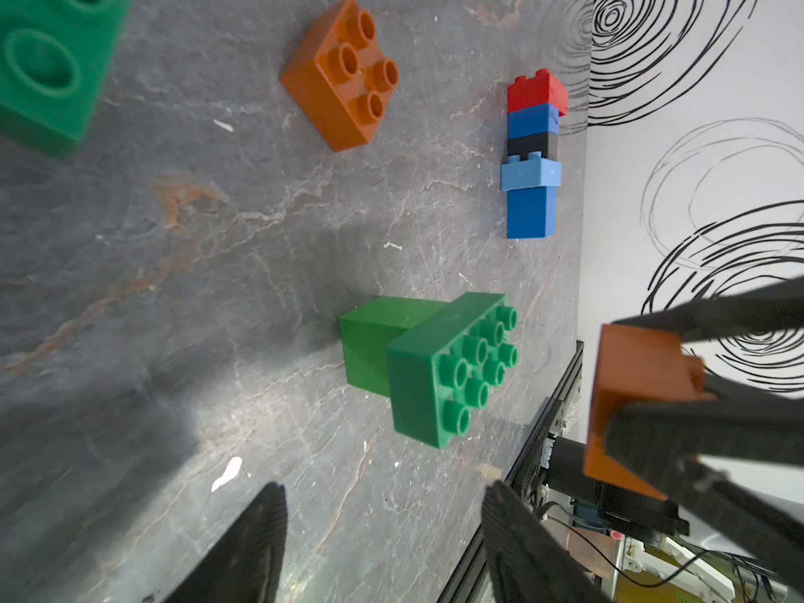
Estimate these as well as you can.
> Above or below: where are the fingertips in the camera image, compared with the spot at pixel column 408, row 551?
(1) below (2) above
(2)
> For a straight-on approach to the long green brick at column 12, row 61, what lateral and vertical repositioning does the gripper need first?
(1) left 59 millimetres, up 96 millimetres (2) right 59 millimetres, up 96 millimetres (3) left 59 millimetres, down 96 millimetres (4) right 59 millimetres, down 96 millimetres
(1)
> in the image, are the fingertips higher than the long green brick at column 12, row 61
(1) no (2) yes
(1)
